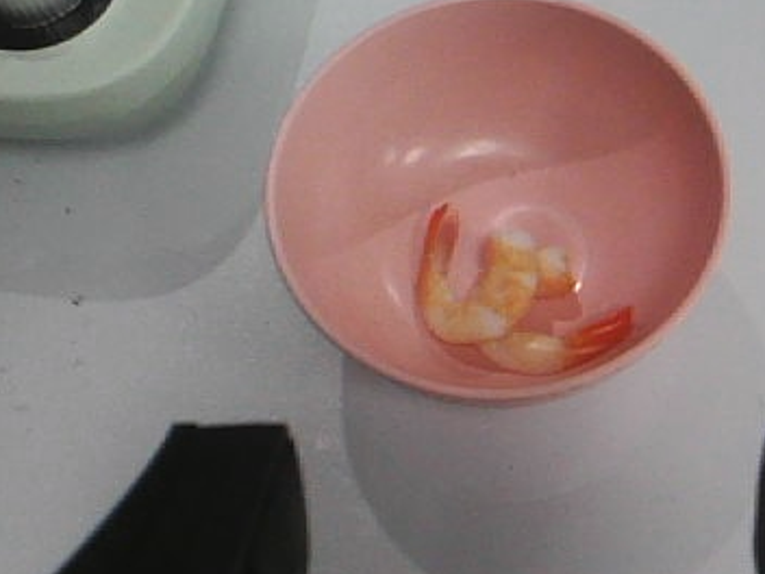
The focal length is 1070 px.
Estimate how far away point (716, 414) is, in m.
0.335
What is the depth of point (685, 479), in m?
0.326
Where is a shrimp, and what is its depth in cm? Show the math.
Position in the image: (524, 351)
Edges: (493, 361), (629, 331)
Apparent span = √((629 - 493)² + (361 - 331)²) = 139 px
Actual span ≈ 4.2 cm
Depth = focal length × actual span / apparent span = 1070 × 4.2 / 139 = 32.3 cm
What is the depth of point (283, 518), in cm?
10.5
